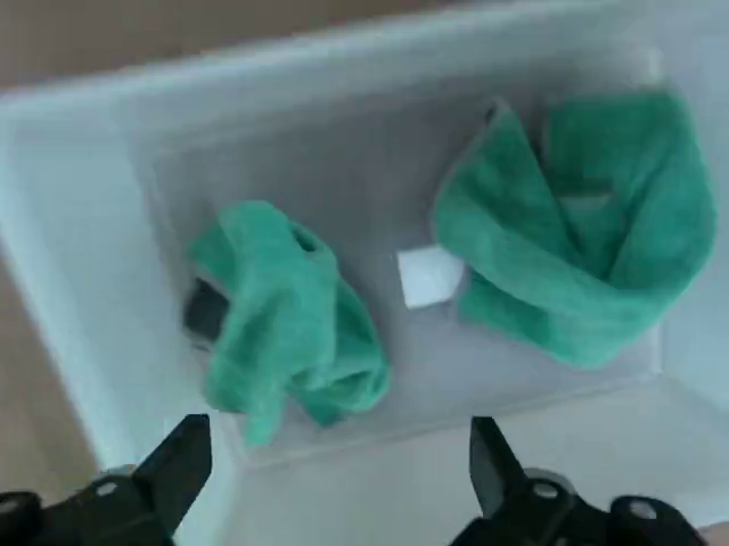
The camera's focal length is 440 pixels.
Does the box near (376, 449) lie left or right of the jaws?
right

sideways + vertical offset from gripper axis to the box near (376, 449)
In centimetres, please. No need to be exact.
1 to the right, then 8 down

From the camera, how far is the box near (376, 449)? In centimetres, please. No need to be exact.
29

